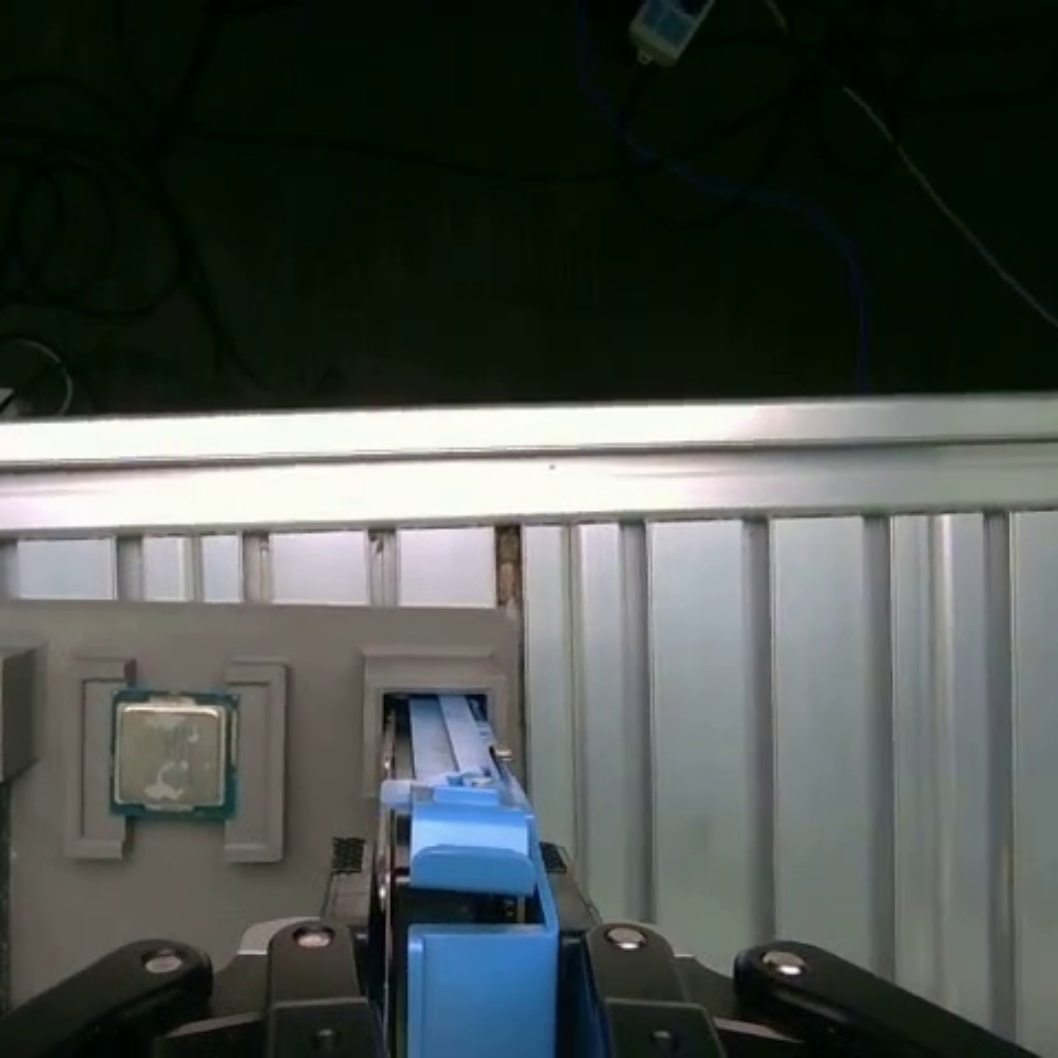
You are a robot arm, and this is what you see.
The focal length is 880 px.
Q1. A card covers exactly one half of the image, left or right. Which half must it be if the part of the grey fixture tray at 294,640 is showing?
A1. Right

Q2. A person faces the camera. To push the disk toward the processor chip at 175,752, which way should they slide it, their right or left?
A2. Right

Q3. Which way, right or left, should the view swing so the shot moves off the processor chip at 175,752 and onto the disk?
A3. Right

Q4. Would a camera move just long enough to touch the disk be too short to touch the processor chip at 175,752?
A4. Yes

